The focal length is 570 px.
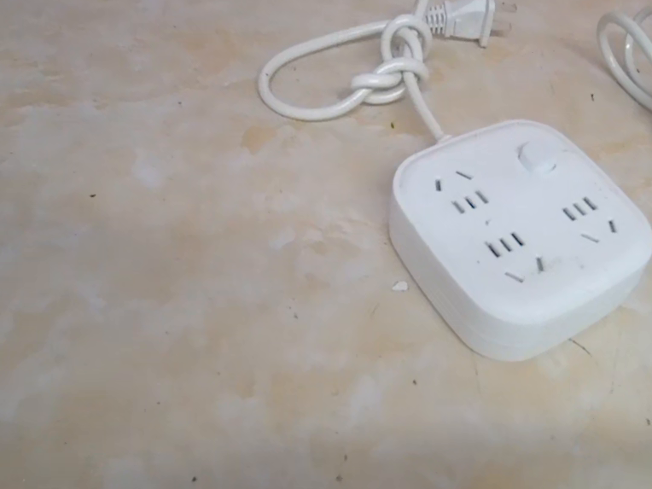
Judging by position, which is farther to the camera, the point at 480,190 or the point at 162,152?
the point at 162,152

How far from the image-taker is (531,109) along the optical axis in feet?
1.08

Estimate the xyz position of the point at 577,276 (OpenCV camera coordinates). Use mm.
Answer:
(101, 12, 215)

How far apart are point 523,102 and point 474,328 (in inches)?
6.65

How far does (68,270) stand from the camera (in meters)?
0.26

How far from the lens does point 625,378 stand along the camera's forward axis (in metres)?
0.22

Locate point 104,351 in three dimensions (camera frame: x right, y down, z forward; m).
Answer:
(-0.080, 0.039, 0.238)

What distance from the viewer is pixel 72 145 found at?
310mm

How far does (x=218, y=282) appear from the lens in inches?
10.11

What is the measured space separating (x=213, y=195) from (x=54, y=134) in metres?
0.09

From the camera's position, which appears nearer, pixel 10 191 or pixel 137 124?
pixel 10 191

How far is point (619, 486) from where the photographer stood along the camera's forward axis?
0.19m

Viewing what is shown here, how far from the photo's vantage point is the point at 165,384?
0.748 ft

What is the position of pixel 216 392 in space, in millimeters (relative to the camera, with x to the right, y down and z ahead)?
(-38, 53, 224)

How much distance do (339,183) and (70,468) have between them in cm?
15.8

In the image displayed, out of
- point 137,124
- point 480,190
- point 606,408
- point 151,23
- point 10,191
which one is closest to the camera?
point 606,408

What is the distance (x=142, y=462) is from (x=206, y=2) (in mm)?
276

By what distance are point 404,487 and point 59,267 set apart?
0.17 meters

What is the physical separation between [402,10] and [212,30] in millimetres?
119

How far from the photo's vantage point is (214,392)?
8.83 inches

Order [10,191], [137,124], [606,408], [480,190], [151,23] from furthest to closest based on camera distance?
1. [151,23]
2. [137,124]
3. [10,191]
4. [480,190]
5. [606,408]

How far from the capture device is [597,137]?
0.32 m

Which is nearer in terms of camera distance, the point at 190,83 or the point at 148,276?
the point at 148,276
